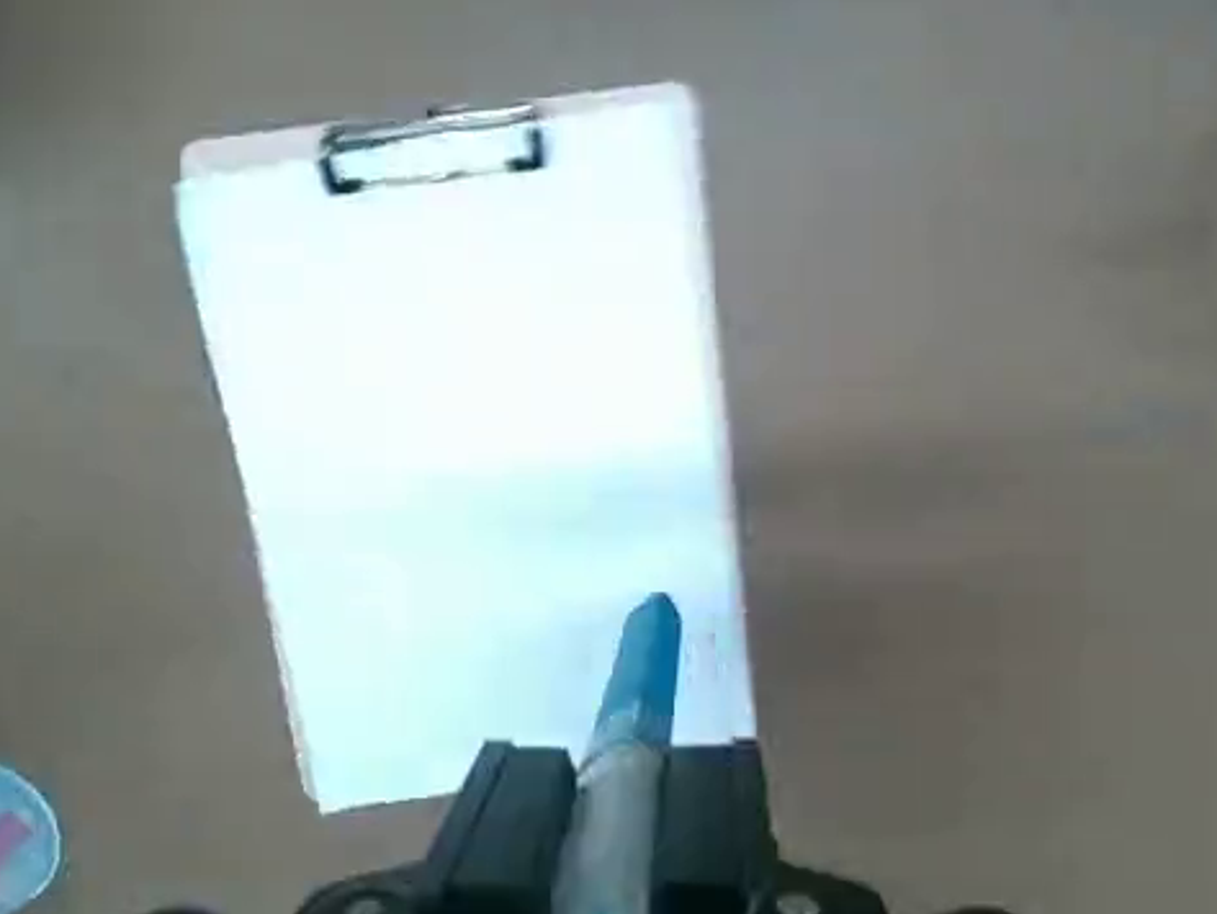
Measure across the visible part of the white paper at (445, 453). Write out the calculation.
Real span ≈ 22.1 cm
Endpoints: (242, 478), (727, 420)
Span in the image = √((727 - 242)² + (478 - 420)²) = 488 px
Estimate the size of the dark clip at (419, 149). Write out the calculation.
Real span ≈ 9.7 cm
Endpoints: (317, 163), (544, 134)
Span in the image = √((544 - 317)² + (163 - 134)²) = 229 px
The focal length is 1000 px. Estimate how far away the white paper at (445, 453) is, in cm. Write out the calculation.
Distance from the camera = focal length × real span / span in the image = 1000 × 22.1 / 488 = 45.3 cm
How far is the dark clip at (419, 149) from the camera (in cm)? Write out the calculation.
Distance from the camera = focal length × real span / span in the image = 1000 × 9.7 / 229 = 42.4 cm
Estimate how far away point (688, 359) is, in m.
0.432
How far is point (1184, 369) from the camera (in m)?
0.429
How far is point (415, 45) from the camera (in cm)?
41.1
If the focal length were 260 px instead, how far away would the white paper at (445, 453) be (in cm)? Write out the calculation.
Distance from the camera = focal length × real span / span in the image = 260 × 22.1 / 488 = 11.8 cm
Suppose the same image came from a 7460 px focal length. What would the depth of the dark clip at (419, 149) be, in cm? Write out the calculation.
Distance from the camera = focal length × real span / span in the image = 7460 × 9.7 / 229 = 316.0 cm
